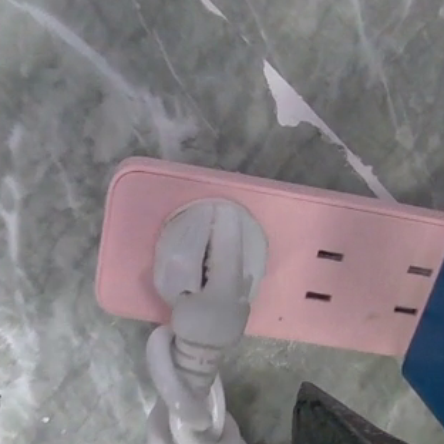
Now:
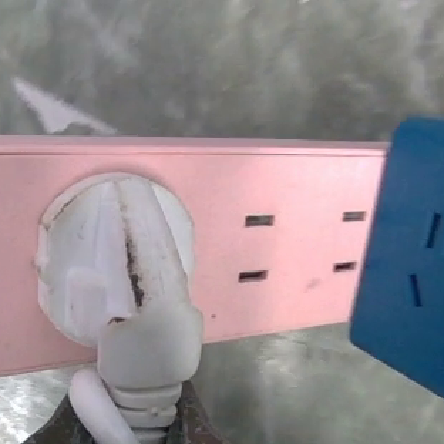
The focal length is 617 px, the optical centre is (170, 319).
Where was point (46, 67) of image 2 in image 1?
[298, 59]
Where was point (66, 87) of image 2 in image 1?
[310, 84]
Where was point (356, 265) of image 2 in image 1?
moved
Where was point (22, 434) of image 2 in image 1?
[150, 406]
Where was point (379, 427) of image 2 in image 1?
out of view
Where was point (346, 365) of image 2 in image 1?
out of view
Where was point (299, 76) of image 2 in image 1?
out of view
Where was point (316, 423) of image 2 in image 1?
out of view
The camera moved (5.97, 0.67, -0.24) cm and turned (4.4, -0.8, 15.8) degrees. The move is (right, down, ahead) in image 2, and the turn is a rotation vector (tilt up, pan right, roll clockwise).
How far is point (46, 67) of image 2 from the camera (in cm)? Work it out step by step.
In image 1: (298, 59)
Lens distortion: small
With the camera's turn undone = (298, 59) rotated by (-4.4, 0.8, -15.8) degrees = (236, 87)
Disparity in x = 236 − 46 = 190 px
Pixels from centre = 236 − 170 = 66 px
Depth = (focal length × move right − pixels from centre × move ahead) / disparity = (617 × 5.97 − 66 × (-0.24)) / 190 = (3683.49 − (-15.84)) / 190 = 3699.33 / 190 = 19.5 cm
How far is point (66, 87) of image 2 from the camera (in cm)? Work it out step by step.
In image 1: (310, 84)
Lens distortion: small
With the camera's turn undone = (310, 84) rotated by (-4.4, 0.8, -15.8) degrees = (254, 106)
Disparity in x = 254 − 66 = 188 px
Pixels from centre = 254 − 170 = 84 px
Depth = (focal length × move right − pixels from centre × move ahead) / disparity = (617 × 5.97 − 84 × (-0.24)) / 188 = (3683.49 − (-20.16)) / 188 = 3703.65 / 188 = 19.7 cm
